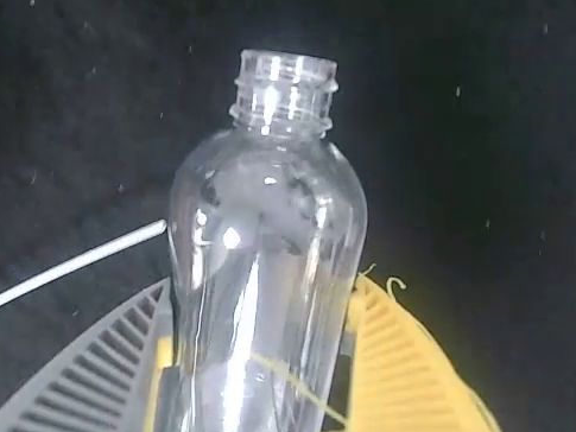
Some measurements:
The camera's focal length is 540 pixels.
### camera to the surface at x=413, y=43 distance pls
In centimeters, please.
17.3 cm.

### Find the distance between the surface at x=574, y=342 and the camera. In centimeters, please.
20.4 cm.

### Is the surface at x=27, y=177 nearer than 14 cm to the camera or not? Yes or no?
No.

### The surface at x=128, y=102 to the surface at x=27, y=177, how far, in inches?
1.8 in.

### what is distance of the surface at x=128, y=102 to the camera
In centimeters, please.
17.6 cm.

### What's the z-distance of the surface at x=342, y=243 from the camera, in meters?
0.113 m.

